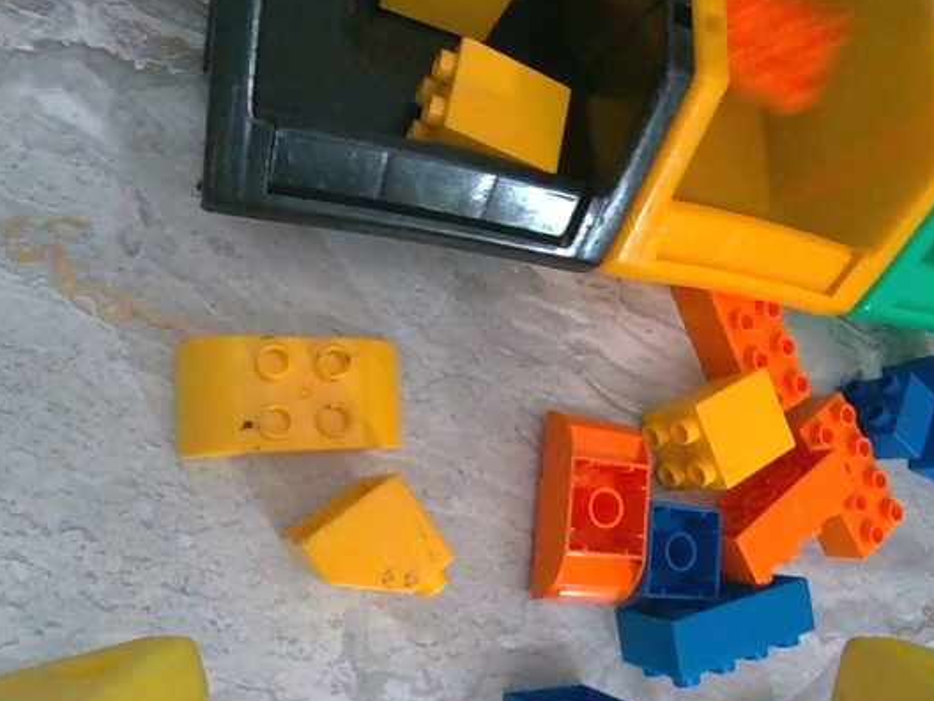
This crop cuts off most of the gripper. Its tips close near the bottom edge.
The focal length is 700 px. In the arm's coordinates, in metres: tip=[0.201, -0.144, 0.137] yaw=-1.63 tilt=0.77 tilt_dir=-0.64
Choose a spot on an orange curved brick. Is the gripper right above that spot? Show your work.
Orange curved brick: pixel (593, 512)
Where the gripper would land: (318, 601)
Error right in the image ~ 0.085 m
Error up in the image ~ 0.026 m
Image right, in the arm's axes = (cos(yaw), sin(yaw)) = (cos(-1.63), sin(-1.63)) = (-0.059, -0.998)
Image up, in the arm's axes = (-sin(yaw), cos(yaw)) = (0.998, -0.059)
Move = error right * image right + error up * image up = 0.085 * (-0.059, -0.998) + 0.026 * (0.998, -0.059) = (0.021, -0.086) m
New position = tip + move = (0.201, -0.144) + (0.021, -0.086) = (0.222, -0.230) m
Length of the move = sqrt(0.021**2 + (-0.086)**2) = 0.089 m
Lined up (within 0.02 m)? 0.089 >= 0.02, so no
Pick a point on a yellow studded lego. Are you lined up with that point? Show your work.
Yellow studded lego: pixel (255, 392)
Where the gripper would land: (318, 601)
Error right in the image ~ -0.024 m
Error up in the image ~ 0.056 m
Image right, in the arm's axes = (cos(yaw), sin(yaw)) = (cos(-1.63), sin(-1.63)) = (-0.059, -0.998)
Image up, in the arm's axes = (-sin(yaw), cos(yaw)) = (0.998, -0.059)
Move = error right * image right + error up * image up = -0.024 * (-0.059, -0.998) + 0.056 * (0.998, -0.059) = (0.057, 0.021) m
New position = tip + move = (0.201, -0.144) + (0.057, 0.021) = (0.258, -0.123) m
Length of the move = sqrt(0.057**2 + 0.021**2) = 0.061 m
Lined up (within 0.02 m)? 0.061 >= 0.02, so no
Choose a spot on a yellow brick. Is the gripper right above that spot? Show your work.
Yellow brick: pixel (372, 539)
Where the gripper would land: (318, 601)
Error right in the image ~ 0.006 m
Error up in the image ~ 0.017 m
Image right, in the arm's axes = (cos(yaw), sin(yaw)) = (cos(-1.63), sin(-1.63)) = (-0.059, -0.998)
Image up, in the arm's axes = (-sin(yaw), cos(yaw)) = (0.998, -0.059)
Move = error right * image right + error up * image up = 0.006 * (-0.059, -0.998) + 0.017 * (0.998, -0.059) = (0.017, -0.007) m
New position = tip + move = (0.201, -0.144) + (0.017, -0.007) = (0.218, -0.151) m
Length of the move = sqrt(0.017**2 + (-0.007)**2) = 0.018 m
Lined up (within 0.02 m)? 0.018 < 0.02, so yes
